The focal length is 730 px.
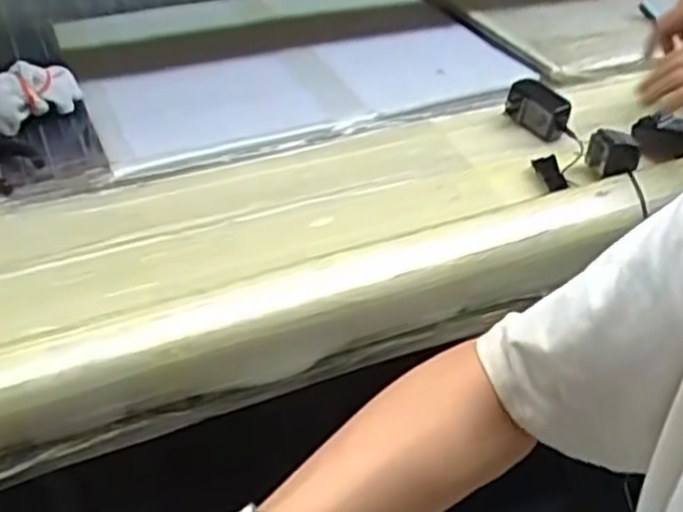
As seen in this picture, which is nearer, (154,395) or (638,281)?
(638,281)

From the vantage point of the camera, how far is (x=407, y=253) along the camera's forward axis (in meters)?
0.572

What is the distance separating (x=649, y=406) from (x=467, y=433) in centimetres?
9.8

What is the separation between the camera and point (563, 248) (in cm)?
60.1

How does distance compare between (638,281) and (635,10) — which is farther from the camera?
(635,10)

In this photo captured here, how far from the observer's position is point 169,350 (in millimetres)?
497

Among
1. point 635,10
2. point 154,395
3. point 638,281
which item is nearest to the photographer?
point 638,281

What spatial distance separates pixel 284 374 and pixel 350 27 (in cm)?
59.5

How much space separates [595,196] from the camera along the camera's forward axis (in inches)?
24.61

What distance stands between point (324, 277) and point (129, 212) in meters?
0.215

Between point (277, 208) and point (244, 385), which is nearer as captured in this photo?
point (244, 385)

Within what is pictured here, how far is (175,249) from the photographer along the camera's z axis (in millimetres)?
631

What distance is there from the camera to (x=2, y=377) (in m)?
0.473

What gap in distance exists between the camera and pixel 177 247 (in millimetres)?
634

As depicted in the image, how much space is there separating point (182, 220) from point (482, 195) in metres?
0.283

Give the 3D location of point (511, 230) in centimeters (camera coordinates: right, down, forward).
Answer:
(13.8, -2.1, 59.2)

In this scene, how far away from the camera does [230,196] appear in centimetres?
67.6

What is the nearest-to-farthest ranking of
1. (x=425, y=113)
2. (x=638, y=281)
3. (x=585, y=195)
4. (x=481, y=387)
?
(x=638, y=281) < (x=481, y=387) < (x=585, y=195) < (x=425, y=113)

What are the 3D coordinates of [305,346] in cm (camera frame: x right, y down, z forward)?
(-2.7, 6.7, 54.1)

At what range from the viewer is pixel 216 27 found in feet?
3.052

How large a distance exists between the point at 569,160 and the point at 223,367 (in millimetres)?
412

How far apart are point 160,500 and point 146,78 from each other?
46.3 centimetres

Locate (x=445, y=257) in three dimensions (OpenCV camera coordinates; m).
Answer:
(0.081, 0.001, 0.572)
